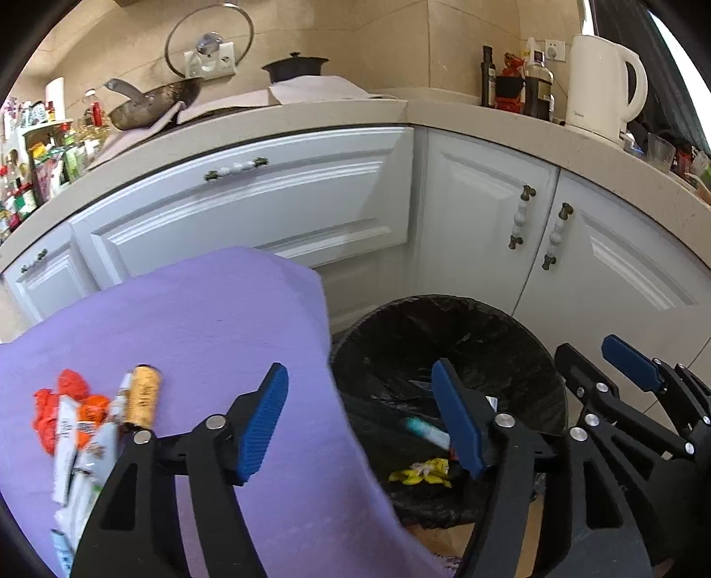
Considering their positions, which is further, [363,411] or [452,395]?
[363,411]

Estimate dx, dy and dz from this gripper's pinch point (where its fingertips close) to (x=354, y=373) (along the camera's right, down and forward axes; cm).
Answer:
(-0.5, 5.1, 17.6)

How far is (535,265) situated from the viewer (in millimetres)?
398

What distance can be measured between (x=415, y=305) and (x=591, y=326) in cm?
30.2

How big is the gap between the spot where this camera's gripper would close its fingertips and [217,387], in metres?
0.110

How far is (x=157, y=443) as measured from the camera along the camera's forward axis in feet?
0.193

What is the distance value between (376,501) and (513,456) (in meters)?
0.092

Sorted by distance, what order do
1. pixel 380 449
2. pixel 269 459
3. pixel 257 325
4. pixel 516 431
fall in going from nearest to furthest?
pixel 516 431 < pixel 269 459 < pixel 257 325 < pixel 380 449

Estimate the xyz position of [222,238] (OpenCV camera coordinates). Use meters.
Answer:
(-0.272, -0.120, 0.484)

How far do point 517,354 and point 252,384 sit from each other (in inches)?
11.92

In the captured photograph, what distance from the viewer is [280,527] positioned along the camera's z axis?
99 millimetres

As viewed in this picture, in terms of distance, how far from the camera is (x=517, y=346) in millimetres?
300

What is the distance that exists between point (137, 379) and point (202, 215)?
0.389m

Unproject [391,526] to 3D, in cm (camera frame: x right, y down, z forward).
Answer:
(1.7, 11.6, 10.2)

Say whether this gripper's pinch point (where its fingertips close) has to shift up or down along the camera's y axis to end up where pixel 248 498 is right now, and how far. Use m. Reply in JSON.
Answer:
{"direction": "down", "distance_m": 0.075}

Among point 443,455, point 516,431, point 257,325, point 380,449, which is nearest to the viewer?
point 516,431

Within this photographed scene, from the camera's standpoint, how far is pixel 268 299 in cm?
24.2

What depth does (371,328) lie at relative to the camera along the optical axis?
32.6cm

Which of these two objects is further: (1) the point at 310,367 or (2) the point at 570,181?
(2) the point at 570,181

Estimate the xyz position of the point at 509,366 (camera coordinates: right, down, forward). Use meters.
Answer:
(0.194, 0.087, 0.306)

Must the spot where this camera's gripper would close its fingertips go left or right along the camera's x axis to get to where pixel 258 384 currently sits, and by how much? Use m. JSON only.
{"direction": "left", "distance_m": 0.068}

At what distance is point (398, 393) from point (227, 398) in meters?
0.239

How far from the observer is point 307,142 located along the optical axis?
1.469 ft

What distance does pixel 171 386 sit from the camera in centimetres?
16.4

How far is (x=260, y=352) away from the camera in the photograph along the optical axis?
192 millimetres

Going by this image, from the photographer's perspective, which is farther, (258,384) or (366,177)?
(366,177)

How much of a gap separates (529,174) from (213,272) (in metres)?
0.476
